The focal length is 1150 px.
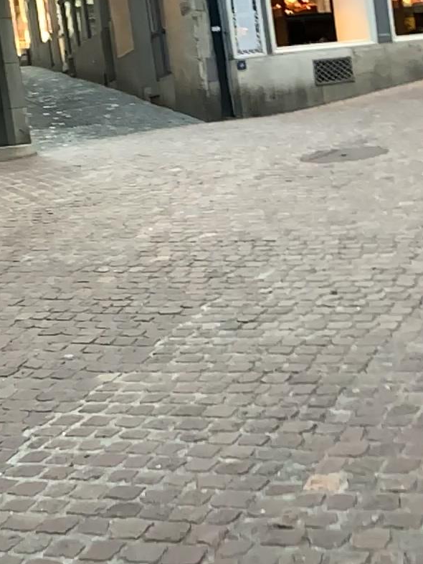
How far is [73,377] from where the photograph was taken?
448 cm

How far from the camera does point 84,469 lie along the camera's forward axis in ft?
11.6

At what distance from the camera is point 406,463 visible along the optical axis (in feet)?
10.4

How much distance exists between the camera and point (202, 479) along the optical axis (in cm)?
331

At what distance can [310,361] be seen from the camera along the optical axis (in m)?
4.27

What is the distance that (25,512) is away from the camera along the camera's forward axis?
3259 millimetres
